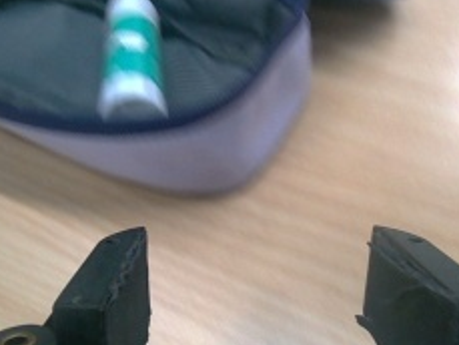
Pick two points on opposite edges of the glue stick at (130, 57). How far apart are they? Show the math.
Real span ≈ 2.2 cm
Opposite edges: (105, 57), (159, 57)
Span in the image = 159 - 105 = 54 px
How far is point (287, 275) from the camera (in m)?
0.149
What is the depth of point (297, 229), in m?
0.160
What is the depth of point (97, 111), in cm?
19.8
